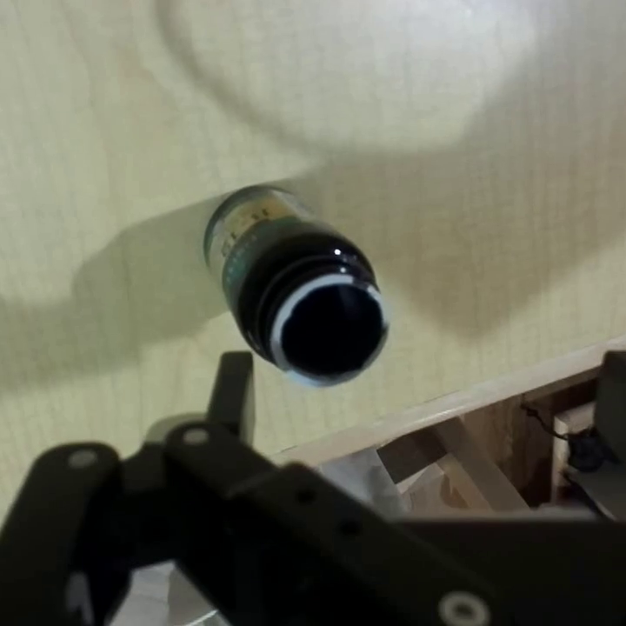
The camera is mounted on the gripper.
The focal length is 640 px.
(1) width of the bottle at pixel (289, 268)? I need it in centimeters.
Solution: Best guess: 4.5 cm.
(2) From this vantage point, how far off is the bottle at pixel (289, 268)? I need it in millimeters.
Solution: Close to 191 mm.
